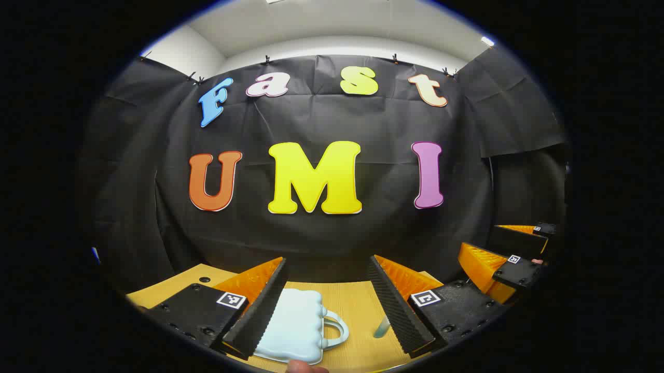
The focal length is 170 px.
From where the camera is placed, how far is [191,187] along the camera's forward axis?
52.8 centimetres

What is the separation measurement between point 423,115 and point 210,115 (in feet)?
3.144

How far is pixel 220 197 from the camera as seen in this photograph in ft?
1.769

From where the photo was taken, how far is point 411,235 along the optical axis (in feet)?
1.890

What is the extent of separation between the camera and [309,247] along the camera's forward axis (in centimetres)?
56.2

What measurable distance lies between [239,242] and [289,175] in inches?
14.48

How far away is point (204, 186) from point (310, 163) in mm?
463

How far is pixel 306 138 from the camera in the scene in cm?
54.7

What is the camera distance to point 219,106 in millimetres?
536

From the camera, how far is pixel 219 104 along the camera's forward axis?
1.759ft

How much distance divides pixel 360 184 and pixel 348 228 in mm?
182

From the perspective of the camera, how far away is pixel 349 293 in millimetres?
446

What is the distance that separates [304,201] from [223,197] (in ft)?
1.077

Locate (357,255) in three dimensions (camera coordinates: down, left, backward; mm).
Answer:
(291, -99, -570)

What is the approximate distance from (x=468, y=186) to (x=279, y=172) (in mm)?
799

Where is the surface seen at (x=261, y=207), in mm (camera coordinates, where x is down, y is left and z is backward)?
(80, 252, -556)

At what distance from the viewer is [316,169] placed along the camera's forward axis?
1.802 ft

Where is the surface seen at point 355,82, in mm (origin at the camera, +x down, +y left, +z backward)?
(-514, -102, -562)
